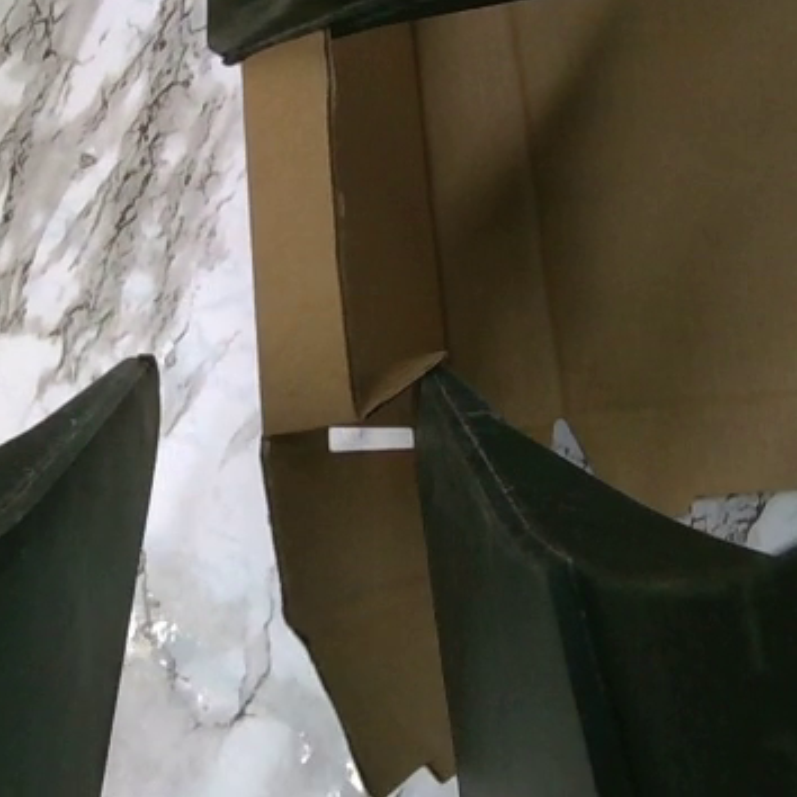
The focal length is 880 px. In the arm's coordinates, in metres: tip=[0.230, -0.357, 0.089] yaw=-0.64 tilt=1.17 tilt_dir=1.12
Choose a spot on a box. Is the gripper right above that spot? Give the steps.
Box: at (703, 212)
Spot straight below the gripper: (283, 380)
Error right in the picture ≈ 0.069 m
Error up in the picture ≈ 0.041 m
Picture right, in the arm's axes = (cos(yaw), sin(yaw)) = (cos(-0.64), sin(-0.64)) = (0.802, -0.597)
Picture up, in the arm's axes = (-sin(yaw), cos(yaw)) = (0.597, 0.802)
Move = error right * picture right + error up * picture up = 0.069 * (0.802, -0.597) + 0.041 * (0.597, 0.802) = (0.080, -0.008) m
New position = tip + move = (0.230, -0.357) + (0.080, -0.008) = (0.310, -0.365) m
Length of the move = sqrt(0.080^2 + (-0.008)^2) = 0.080 m
Lined up (within 0.02 m)? 0.080 >= 0.02, so no
